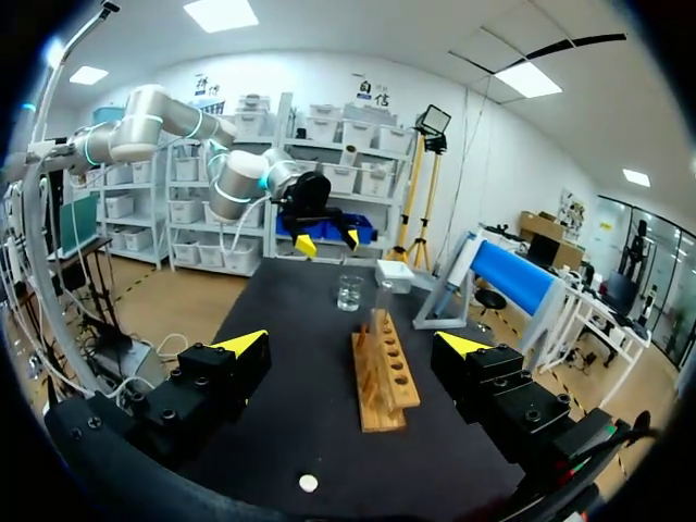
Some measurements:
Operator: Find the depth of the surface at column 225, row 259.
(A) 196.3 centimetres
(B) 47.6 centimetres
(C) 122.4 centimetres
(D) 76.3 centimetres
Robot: A
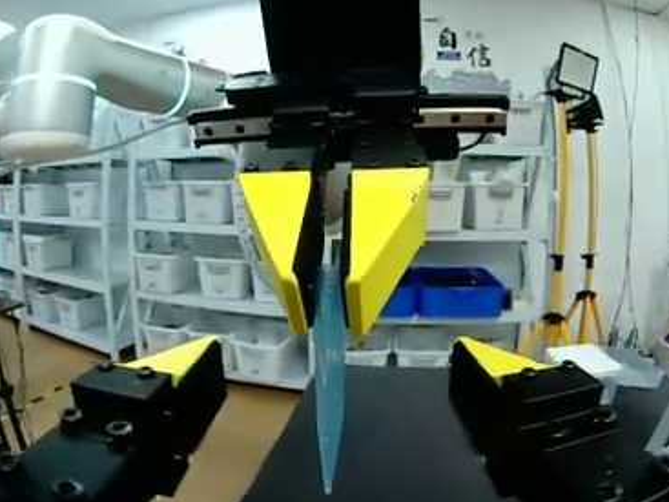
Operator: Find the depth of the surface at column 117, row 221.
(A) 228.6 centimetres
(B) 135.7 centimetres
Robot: A
